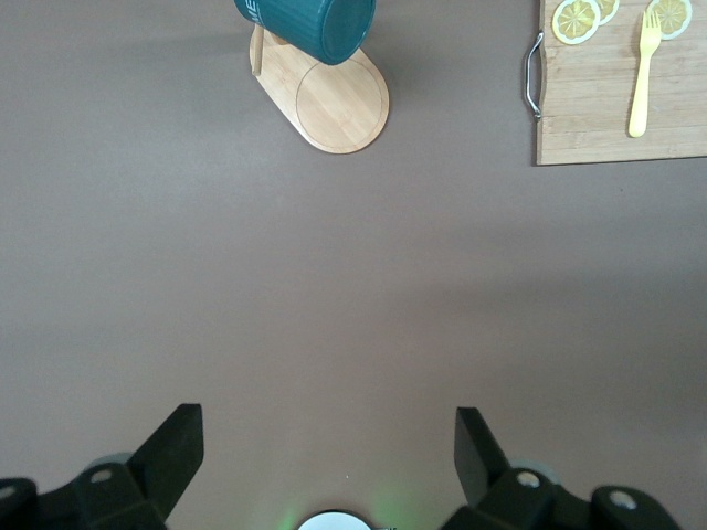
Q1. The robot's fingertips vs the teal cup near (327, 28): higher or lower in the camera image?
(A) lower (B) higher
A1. A

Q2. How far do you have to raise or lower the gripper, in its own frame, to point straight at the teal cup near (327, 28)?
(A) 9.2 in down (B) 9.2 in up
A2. B

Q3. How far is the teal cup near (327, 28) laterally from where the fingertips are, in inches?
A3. 0.5 in to the left

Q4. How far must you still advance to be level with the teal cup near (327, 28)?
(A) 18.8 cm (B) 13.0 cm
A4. A

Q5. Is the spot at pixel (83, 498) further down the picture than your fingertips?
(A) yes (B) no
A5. A

